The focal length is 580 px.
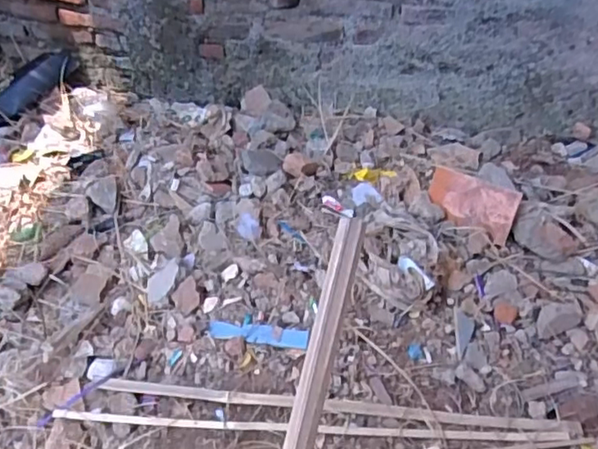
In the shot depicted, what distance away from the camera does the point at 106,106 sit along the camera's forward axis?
5.288 ft

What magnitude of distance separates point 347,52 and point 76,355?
988mm

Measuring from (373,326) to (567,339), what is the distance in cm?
37.5

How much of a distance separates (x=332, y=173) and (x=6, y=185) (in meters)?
0.779

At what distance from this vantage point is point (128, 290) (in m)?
1.165

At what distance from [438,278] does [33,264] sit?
847mm

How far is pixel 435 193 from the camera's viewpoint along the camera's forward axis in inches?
52.11

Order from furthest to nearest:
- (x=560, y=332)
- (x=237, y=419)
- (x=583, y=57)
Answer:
(x=583, y=57) > (x=560, y=332) > (x=237, y=419)

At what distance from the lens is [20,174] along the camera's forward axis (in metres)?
1.399

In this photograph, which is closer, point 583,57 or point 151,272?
point 151,272

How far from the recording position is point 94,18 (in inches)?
61.48

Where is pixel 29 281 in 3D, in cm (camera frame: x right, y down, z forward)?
(-55.4, 11.7, 118.9)

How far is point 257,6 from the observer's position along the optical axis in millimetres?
1489

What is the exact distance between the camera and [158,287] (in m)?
1.156

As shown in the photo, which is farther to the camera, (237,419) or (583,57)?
(583,57)

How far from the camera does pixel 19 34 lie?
5.426 feet

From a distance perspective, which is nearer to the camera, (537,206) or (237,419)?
(237,419)

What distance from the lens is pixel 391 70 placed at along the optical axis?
152.2 centimetres

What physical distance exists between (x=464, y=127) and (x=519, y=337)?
66.5 centimetres

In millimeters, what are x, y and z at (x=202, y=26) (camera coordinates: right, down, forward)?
(-255, -523, 1526)

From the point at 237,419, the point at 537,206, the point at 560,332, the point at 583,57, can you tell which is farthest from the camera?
the point at 583,57

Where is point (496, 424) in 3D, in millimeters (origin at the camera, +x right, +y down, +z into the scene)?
(342, 346, 1001)

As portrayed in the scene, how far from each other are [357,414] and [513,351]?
13.21 inches
